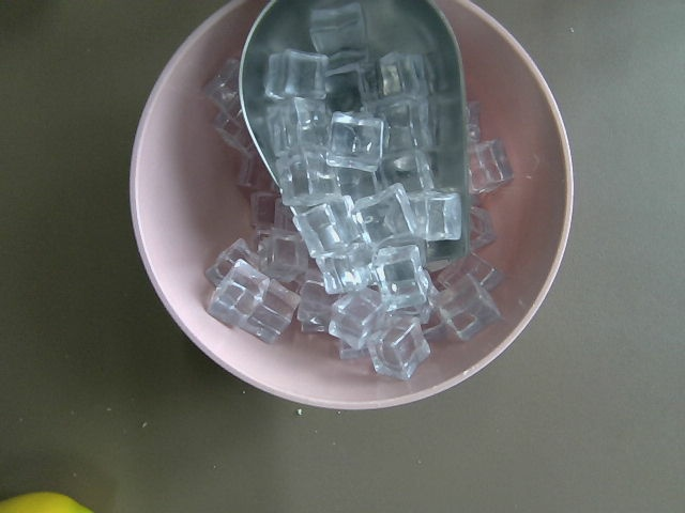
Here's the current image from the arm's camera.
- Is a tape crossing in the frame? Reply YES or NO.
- NO
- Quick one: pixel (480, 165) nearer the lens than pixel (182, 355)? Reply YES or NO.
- YES
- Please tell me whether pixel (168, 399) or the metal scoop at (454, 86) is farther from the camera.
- Pixel (168, 399)
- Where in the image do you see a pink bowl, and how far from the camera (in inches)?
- (171, 214), 9.7 inches
